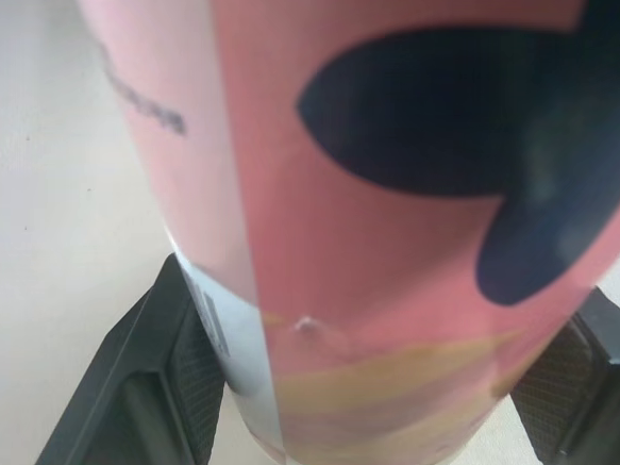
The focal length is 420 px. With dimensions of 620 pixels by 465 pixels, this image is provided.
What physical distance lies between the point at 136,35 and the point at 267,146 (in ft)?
0.059

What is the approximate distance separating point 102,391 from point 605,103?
0.227 ft

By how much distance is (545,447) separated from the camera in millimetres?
68

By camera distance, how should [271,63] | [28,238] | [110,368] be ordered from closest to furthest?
[271,63] < [110,368] < [28,238]

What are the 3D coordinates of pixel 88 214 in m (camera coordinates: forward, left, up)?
(0.123, 0.065, 0.005)

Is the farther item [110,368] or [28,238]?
[28,238]

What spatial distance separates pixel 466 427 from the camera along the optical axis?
0.226 feet

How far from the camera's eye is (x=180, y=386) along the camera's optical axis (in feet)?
0.201

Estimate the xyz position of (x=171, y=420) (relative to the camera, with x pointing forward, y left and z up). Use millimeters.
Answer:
(62, 20, -28)

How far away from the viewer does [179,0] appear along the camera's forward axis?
0.038 metres

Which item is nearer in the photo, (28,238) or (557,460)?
(557,460)

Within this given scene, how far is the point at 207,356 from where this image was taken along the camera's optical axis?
0.069m

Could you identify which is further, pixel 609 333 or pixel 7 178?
pixel 7 178

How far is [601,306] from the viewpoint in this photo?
6.3 centimetres

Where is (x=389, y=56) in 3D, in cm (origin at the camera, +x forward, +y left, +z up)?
(3.6, -0.7, 1.5)

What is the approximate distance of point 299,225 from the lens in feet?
0.153

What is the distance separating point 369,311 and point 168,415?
0.111 feet

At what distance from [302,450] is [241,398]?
0.043 feet

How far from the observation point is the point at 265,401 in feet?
0.210

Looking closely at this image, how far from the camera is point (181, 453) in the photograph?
0.212ft

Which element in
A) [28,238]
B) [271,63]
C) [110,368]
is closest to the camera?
[271,63]
